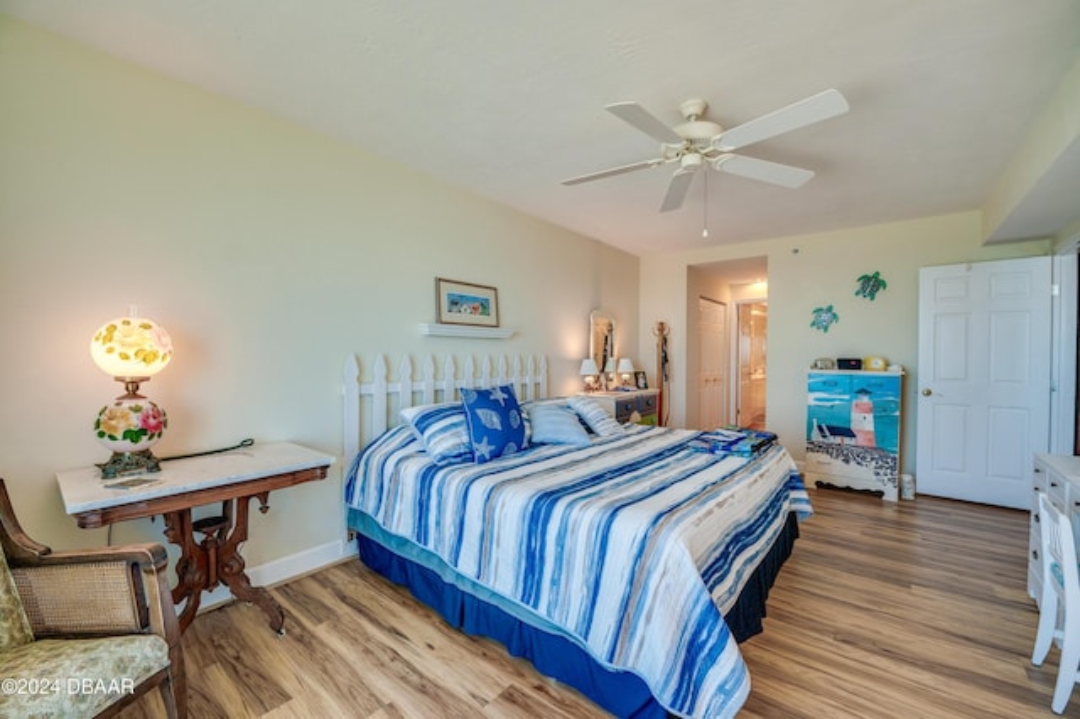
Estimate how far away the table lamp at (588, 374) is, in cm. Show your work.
Opposite edges: (586, 358), (594, 391)
Physical span: about 33.4 cm
Span in the image = sqrt((594 - 586)^2 + (391 - 358)^2) = 34 px
Focal length: about 460 px
Distance from the camera = focal length * physical span / span in the image = 460 * 33.4 / 34 = 451.9 cm
